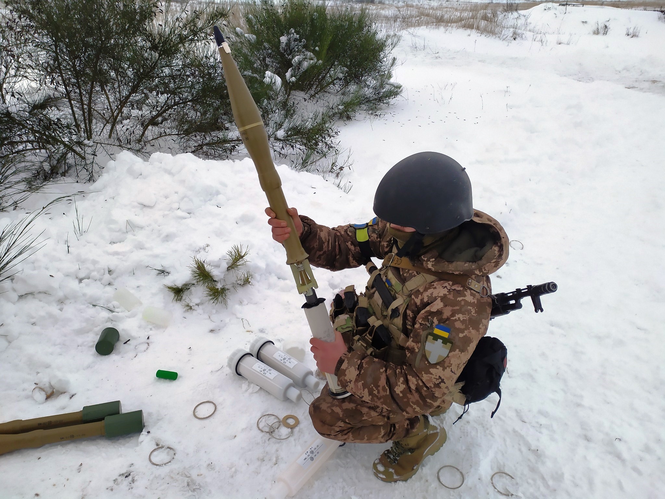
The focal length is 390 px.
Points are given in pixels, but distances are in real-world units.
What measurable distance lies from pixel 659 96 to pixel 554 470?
794 cm

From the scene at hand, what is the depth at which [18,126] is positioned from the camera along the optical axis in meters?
3.88

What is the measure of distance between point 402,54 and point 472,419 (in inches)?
407

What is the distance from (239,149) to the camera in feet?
18.8

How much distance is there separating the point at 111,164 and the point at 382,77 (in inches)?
216

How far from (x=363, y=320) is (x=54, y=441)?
6.03ft

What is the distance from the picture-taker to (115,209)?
11.5 feet

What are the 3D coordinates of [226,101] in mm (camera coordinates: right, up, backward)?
(-1397, 1945, -5176)

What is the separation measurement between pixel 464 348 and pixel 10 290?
9.97ft

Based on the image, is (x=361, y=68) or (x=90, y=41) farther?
(x=361, y=68)

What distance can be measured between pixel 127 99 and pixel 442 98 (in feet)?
19.0

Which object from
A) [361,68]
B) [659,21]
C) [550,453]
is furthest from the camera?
[659,21]

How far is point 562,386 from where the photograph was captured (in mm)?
2760

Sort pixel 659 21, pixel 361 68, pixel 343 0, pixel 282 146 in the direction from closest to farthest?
pixel 282 146, pixel 361 68, pixel 659 21, pixel 343 0

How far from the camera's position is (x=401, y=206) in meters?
1.90

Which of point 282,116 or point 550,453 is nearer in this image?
point 550,453

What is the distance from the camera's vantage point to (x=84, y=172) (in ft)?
14.5

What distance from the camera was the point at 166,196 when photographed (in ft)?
12.3

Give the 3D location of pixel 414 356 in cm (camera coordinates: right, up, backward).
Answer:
(38, -50, -182)

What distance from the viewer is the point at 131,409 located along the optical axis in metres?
2.47

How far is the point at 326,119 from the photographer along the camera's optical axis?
264 inches

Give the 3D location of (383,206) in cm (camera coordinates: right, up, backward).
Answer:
(26, 21, -198)

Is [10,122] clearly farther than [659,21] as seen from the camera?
No
